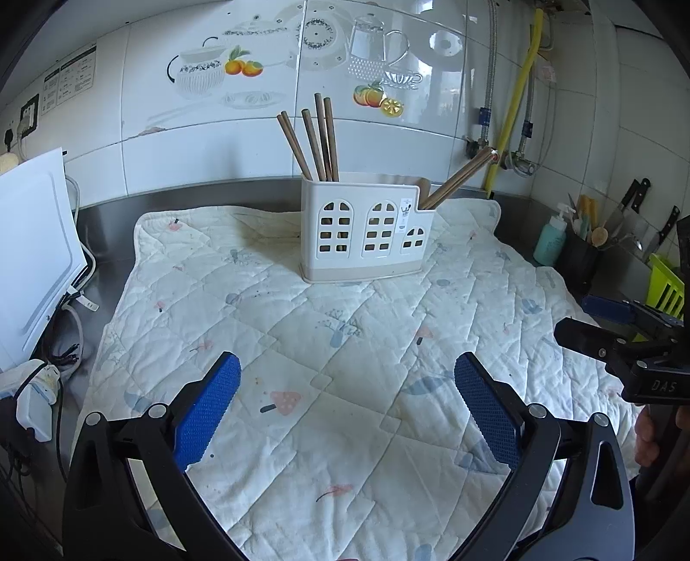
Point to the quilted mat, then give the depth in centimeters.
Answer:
(345, 345), 27.9 centimeters

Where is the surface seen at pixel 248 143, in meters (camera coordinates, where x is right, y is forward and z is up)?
(-0.169, 0.389, 0.231)

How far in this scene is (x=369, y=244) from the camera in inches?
14.12

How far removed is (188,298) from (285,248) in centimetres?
18.8

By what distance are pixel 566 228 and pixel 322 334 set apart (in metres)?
0.612

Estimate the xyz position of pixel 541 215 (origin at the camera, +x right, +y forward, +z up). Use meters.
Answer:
(0.538, 0.578, 0.175)

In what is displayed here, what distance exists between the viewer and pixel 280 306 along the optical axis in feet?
1.049

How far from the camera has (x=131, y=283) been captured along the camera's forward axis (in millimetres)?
320

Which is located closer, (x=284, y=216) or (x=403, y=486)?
(x=403, y=486)

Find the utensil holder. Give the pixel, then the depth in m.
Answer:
[366,228], 0.343 m

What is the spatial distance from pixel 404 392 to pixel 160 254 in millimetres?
441

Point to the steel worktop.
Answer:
(107, 225)

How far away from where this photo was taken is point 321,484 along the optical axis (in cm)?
15.3

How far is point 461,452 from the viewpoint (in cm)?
17.8

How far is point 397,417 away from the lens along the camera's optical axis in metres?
0.210

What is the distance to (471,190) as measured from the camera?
537mm

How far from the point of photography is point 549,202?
1.830 feet

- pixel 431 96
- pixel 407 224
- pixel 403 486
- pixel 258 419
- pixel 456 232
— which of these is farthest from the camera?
pixel 456 232

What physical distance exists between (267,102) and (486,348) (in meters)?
0.489

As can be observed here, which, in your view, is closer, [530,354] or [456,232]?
[530,354]
